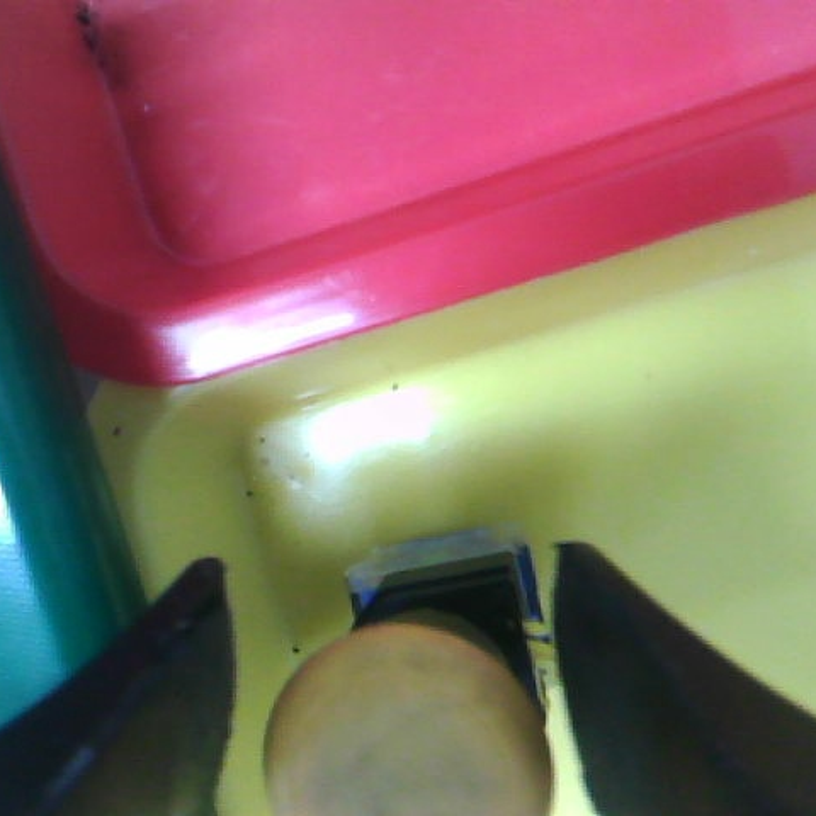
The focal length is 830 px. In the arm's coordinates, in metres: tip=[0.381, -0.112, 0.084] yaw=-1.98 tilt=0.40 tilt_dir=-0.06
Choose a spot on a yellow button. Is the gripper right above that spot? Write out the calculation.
Yellow button: at (417, 730)
Where the gripper would land: (399, 616)
Error right in the image ≈ 0.003 m
Error up in the image ≈ -0.013 m
Image right, in the arm's axes = (cos(yaw), sin(yaw)) = (cos(-1.98), sin(-1.98)) = (-0.398, -0.917)
Image up, in the arm's axes = (-sin(yaw), cos(yaw)) = (0.917, -0.398)
Move = error right × image right + error up × image up = 0.003 × (-0.398, -0.917) + (-0.013) × (0.917, -0.398) = (-0.013, 0.002) m
Goal = tip + move = (0.381, -0.112) + (-0.013, 0.002) = (0.368, -0.110) m
Distance to move = √((-0.013)² + 0.002²) = 0.013 m
Lined up (within 0.02 m)? 0.013 < 0.02, so yes
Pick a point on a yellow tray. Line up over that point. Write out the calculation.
Yellow tray: at (728, 442)
Where the gripper would land: (399, 616)
Error right in the image ≈ 0.062 m
Error up in the image ≈ 0.018 m
Image right, in the arm's axes = (cos(yaw), sin(yaw)) = (cos(-1.98), sin(-1.98)) = (-0.398, -0.917)
Image up, in the arm's axes = (-sin(yaw), cos(yaw)) = (0.917, -0.398)
Move = error right × image right + error up × image up = 0.062 × (-0.398, -0.917) + 0.018 × (0.917, -0.398) = (-0.008, -0.064) m
Goal = tip + move = (0.381, -0.112) + (-0.008, -0.064) = (0.373, -0.176) m
Distance to move = √((-0.008)² + (-0.064)²) = 0.064 m
Lined up before the move (within 0.02 m)? 0.064 ≥ 0.02, so no
